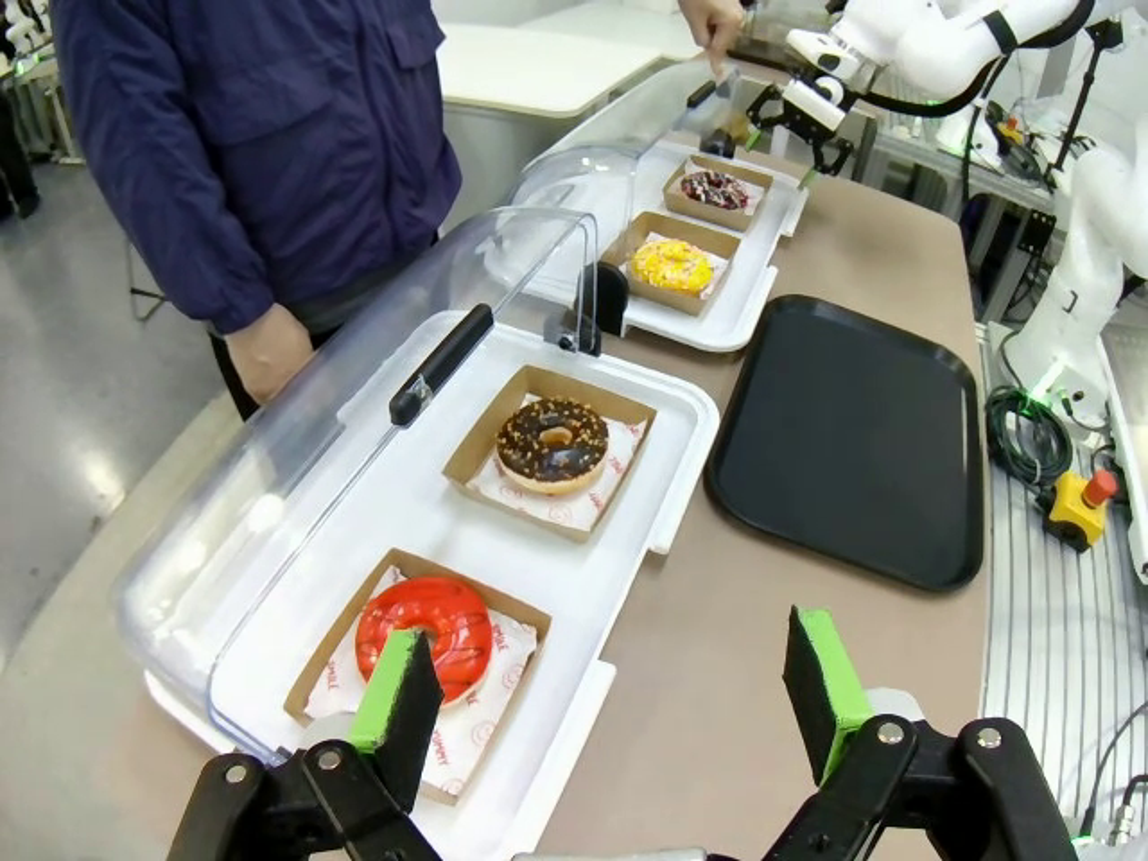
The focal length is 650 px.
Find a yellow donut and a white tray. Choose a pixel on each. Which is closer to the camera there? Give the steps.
Yellow donut: at (668, 264), depth ≈ 69.9 cm
White tray: at (400, 503), depth ≈ 51.4 cm
Depths: 51.4 < 69.9
Closer: white tray
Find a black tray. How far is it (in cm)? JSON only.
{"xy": [847, 452], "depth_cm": 57.9}
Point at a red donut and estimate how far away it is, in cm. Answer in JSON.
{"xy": [443, 608], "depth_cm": 41.4}
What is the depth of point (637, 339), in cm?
66.2
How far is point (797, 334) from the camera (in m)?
0.688
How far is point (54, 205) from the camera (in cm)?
260.8
